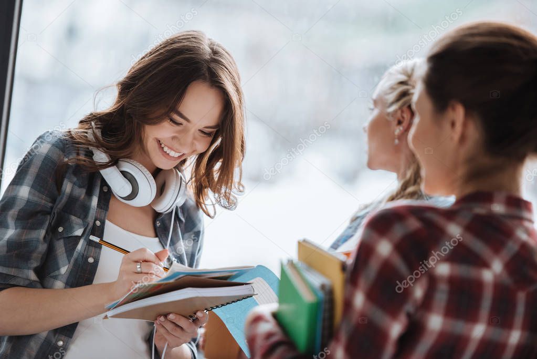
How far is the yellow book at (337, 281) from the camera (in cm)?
157.3
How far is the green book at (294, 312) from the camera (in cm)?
156.9
